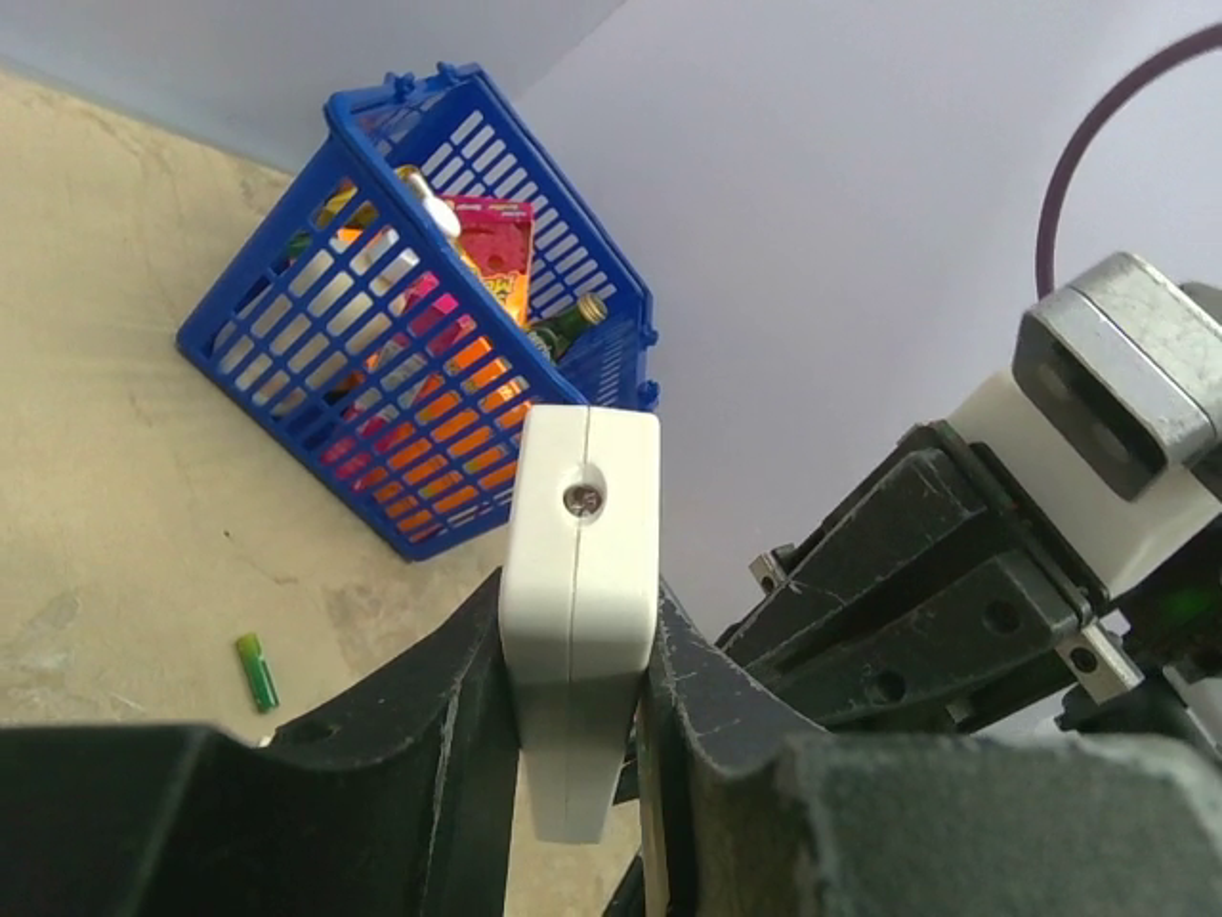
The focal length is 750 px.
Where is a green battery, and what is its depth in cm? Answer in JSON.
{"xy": [249, 644], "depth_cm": 40.8}
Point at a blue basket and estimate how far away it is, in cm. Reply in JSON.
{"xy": [401, 405], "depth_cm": 48.6}
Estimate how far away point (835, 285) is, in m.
0.761
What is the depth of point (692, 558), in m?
0.836
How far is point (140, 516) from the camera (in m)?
0.401
